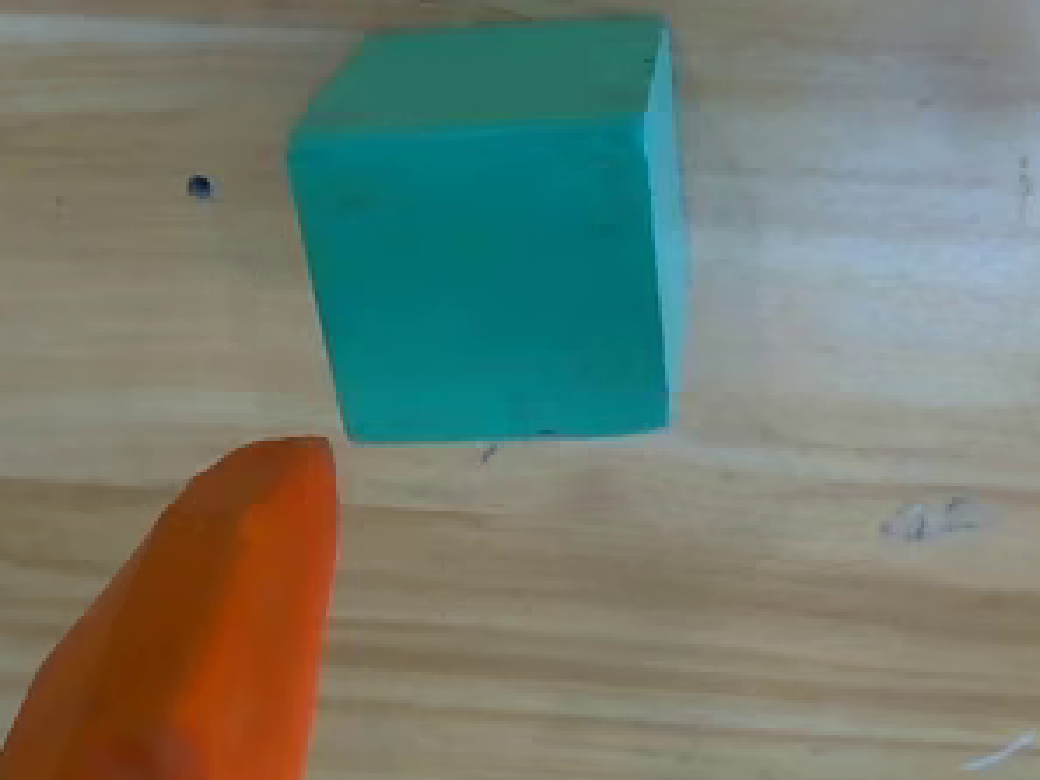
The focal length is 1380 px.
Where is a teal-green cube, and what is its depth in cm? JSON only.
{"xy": [484, 173], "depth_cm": 14.9}
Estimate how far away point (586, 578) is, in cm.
22.9
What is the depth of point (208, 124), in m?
0.19
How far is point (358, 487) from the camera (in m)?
0.22
